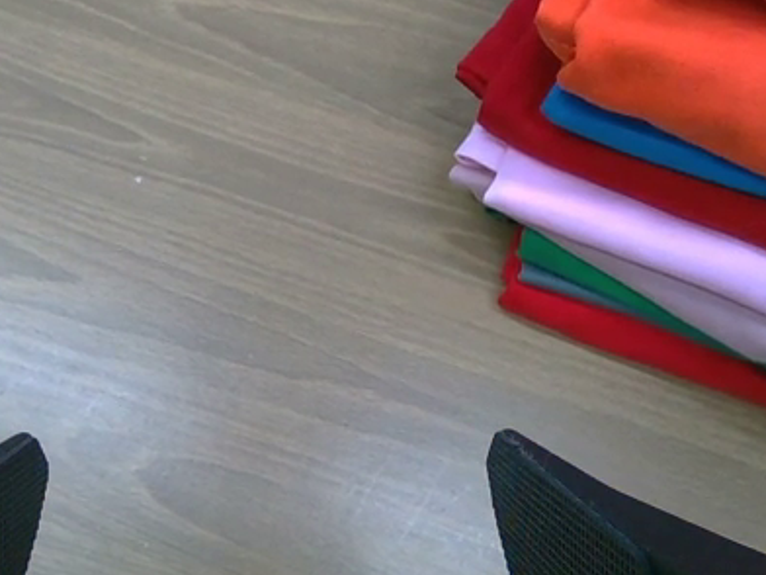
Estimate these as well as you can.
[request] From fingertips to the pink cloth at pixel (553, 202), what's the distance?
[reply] Estimated at 179 mm.
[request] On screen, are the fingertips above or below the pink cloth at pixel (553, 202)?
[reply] In the photo, the fingertips are below the pink cloth at pixel (553, 202).
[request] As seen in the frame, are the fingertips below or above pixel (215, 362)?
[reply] The fingertips appear below pixel (215, 362) in the frame.
